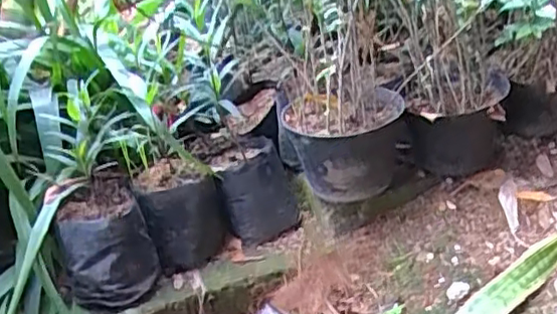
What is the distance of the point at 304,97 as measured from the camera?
0.942 meters

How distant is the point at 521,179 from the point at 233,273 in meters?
0.465

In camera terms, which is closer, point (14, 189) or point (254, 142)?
point (14, 189)

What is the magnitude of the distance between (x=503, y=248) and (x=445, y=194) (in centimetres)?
13.2

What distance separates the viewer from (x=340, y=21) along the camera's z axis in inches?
35.54

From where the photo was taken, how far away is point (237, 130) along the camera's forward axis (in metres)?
1.168

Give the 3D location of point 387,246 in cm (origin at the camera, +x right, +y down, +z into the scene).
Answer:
(15.9, 13.0, 94.2)

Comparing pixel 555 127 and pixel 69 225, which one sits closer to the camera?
pixel 69 225

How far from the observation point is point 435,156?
38.69 inches

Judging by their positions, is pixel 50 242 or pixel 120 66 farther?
pixel 120 66

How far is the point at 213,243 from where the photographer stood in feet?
3.430

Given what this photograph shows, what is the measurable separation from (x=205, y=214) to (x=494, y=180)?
1.481ft

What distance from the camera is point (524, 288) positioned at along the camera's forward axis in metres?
0.812

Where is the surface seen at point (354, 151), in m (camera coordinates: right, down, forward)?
(0.110, -0.008, 0.935)

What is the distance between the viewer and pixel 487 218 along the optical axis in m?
0.943

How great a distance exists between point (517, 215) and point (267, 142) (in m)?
0.392

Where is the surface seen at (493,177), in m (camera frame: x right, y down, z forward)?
(0.334, 0.032, 1.004)

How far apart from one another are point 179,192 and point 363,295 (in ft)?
1.006

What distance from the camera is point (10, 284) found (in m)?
0.890

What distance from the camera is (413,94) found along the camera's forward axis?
1000 mm

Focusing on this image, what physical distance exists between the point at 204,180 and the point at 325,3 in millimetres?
319
